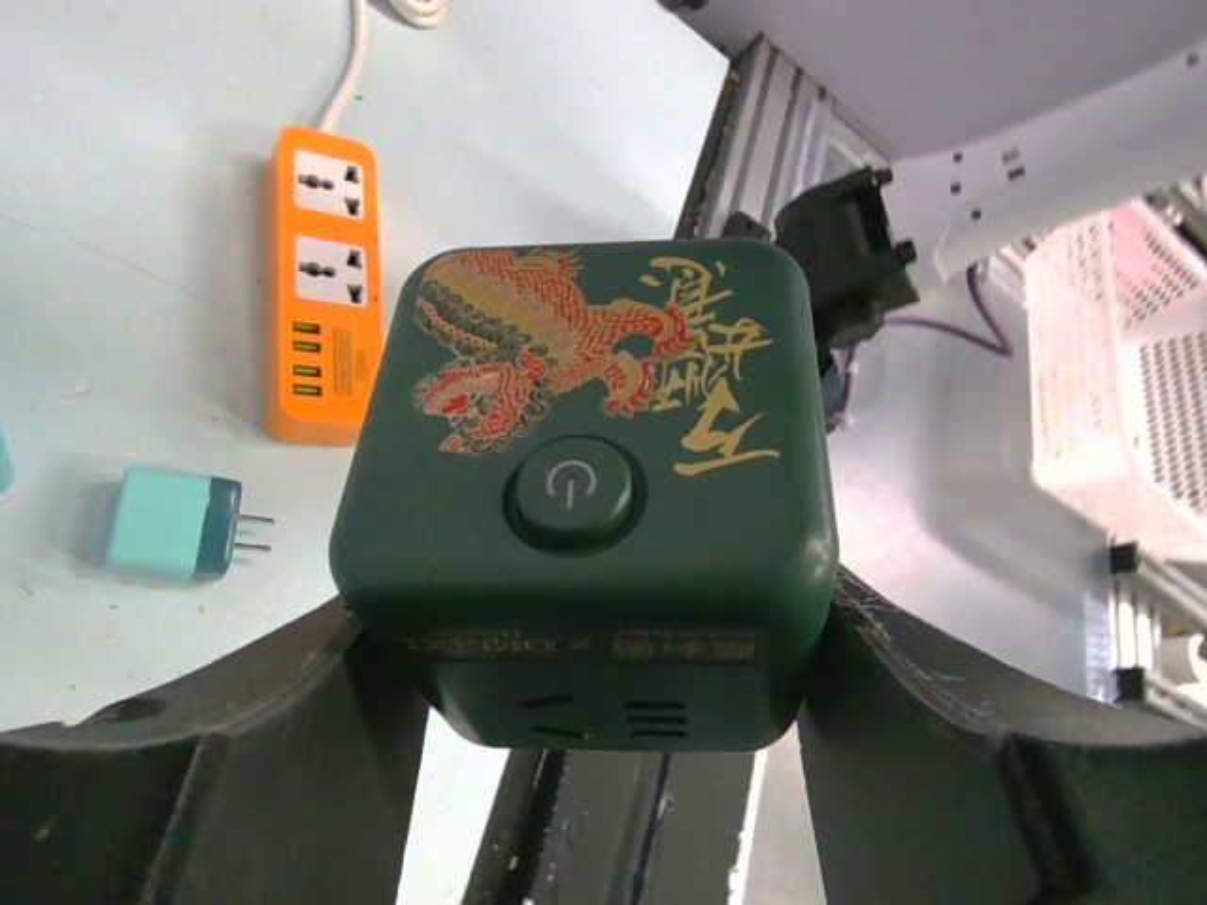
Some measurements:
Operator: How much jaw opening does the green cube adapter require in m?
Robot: 0.055 metres
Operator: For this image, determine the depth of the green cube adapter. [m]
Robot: 0.088 metres
